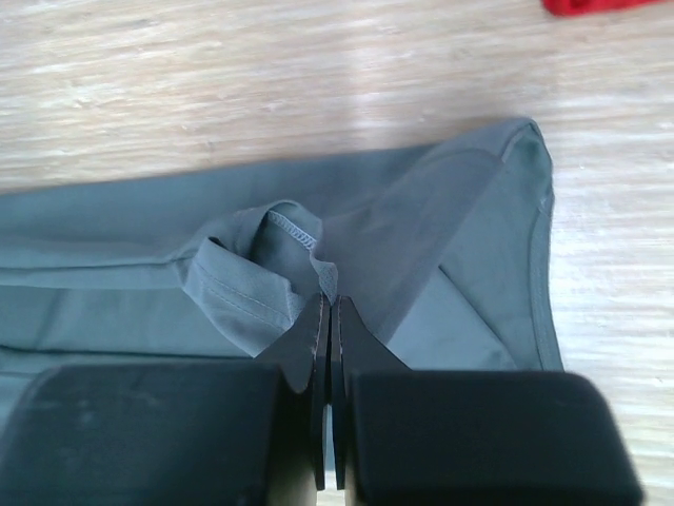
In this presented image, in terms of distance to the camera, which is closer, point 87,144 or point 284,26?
point 284,26

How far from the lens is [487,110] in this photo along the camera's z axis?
26.0 cm

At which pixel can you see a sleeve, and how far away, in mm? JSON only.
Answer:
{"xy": [254, 296], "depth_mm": 228}

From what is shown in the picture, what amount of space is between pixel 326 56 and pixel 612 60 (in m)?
0.17

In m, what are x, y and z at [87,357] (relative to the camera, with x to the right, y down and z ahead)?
(-0.218, 0.092, 0.355)

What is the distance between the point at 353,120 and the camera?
0.914 feet

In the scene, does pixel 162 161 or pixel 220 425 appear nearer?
pixel 220 425

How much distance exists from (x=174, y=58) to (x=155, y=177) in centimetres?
8.8

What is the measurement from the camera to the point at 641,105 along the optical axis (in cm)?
24.3

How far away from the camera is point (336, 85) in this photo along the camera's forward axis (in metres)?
0.28

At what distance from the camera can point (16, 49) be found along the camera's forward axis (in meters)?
0.32

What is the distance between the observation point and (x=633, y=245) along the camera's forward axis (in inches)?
10.15

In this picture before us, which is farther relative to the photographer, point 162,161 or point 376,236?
point 162,161

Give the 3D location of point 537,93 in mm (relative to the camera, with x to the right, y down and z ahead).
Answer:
(123, -98, 253)

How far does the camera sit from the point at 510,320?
0.28 metres

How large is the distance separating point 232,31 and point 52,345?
307 mm

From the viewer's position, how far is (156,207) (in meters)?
0.32

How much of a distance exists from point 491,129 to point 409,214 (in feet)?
0.24
